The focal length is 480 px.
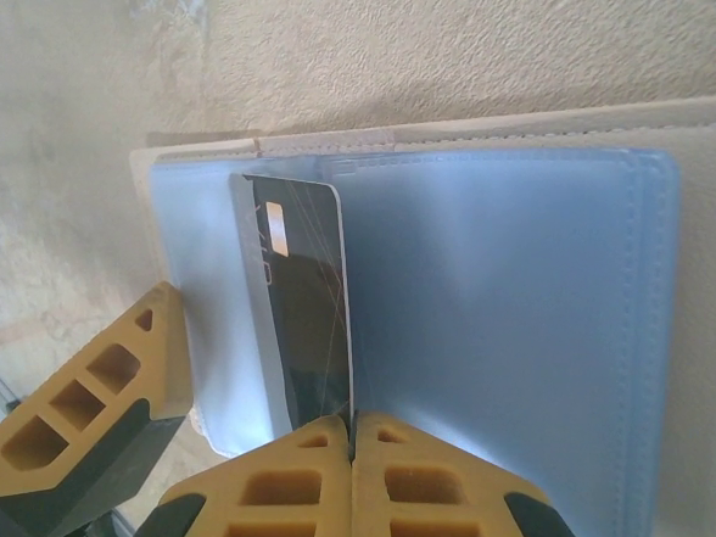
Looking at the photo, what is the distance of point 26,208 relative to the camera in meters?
0.263

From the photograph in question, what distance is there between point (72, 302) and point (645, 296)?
0.896 ft

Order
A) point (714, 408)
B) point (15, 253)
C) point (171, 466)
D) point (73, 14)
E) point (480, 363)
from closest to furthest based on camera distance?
point (714, 408) → point (480, 363) → point (73, 14) → point (171, 466) → point (15, 253)

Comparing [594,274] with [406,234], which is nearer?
[594,274]

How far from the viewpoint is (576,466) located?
3.45 inches

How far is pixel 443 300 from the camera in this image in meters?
0.094

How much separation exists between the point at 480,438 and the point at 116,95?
0.155 meters

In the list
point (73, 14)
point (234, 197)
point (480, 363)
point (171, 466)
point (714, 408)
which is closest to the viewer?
point (714, 408)

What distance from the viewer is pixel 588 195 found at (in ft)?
0.235

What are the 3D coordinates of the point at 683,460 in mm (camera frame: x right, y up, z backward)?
(52, -30, -76)

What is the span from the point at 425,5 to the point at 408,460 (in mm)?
75

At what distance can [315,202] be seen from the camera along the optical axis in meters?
0.101

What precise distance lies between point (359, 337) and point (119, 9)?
0.406 feet

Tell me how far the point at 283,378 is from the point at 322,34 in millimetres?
84

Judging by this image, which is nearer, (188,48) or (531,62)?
(531,62)

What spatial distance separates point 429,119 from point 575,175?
2.9 cm

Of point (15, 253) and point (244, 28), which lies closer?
point (244, 28)

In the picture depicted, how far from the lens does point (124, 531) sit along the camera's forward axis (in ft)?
1.119

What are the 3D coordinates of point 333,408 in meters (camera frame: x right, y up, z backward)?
(-0.006, -0.033, -0.112)

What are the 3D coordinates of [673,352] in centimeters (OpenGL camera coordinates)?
(4.8, -1.3, -7.2)

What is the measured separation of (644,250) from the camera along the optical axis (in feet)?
0.225

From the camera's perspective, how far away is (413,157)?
89 mm

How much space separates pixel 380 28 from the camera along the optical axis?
0.089 metres
